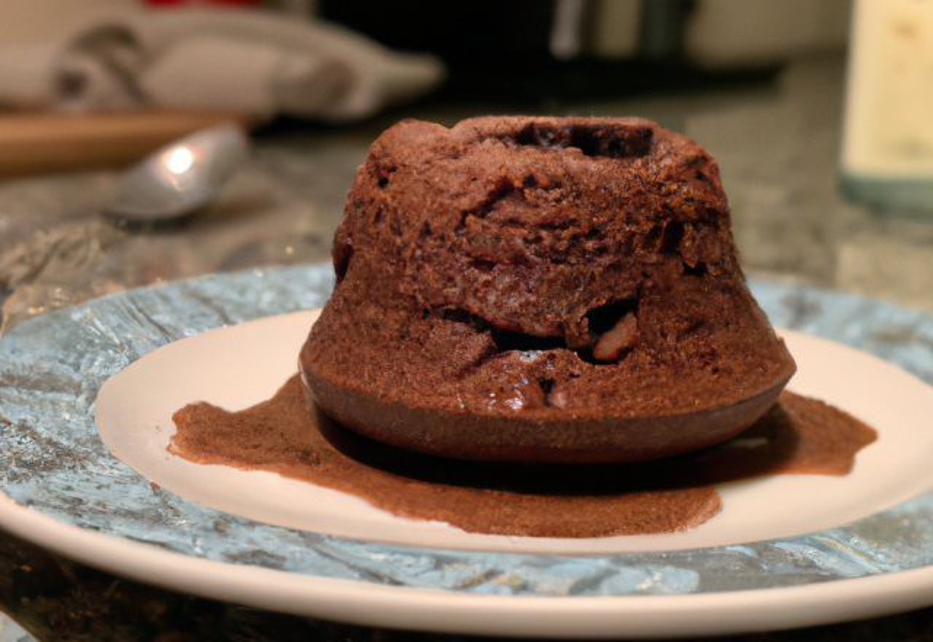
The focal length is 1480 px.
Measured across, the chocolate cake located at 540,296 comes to 0.068 meters.
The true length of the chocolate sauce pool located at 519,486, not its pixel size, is 0.108 meters.
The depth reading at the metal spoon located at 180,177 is 0.468 meters.
